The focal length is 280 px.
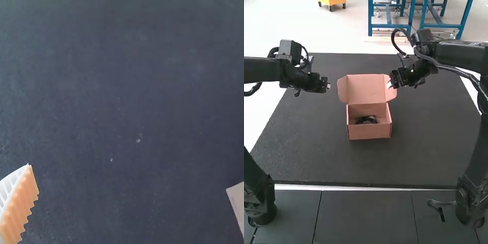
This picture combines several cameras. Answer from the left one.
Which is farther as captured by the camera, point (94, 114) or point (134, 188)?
point (94, 114)

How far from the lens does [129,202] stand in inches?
10.63

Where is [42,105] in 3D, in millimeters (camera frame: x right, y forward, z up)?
(-91, 307, 19)

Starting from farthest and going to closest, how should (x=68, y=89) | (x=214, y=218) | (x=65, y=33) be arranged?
(x=65, y=33), (x=68, y=89), (x=214, y=218)

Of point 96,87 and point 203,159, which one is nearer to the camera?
point 203,159

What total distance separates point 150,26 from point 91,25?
0.079m

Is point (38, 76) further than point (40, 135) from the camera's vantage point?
Yes

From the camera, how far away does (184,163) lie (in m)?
0.287

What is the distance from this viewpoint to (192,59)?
33.9 centimetres

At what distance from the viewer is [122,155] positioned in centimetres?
28.9

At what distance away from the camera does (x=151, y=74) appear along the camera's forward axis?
32.8 centimetres

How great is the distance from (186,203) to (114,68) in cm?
17.4

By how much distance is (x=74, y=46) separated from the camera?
1.119 ft

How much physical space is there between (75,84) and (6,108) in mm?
89

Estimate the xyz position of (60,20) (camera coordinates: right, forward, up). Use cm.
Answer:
(-8.9, 36.0, 14.2)

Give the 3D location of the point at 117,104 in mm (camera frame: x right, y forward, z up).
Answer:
(-5, 311, 19)

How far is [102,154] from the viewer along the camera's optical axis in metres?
0.288

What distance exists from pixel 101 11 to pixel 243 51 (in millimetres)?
208

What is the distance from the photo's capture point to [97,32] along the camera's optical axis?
1.153 ft

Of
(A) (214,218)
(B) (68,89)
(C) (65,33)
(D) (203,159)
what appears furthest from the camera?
(C) (65,33)

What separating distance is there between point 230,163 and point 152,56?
6.24 inches

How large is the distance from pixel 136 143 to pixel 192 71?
11.7cm

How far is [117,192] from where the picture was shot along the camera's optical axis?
10.77 inches
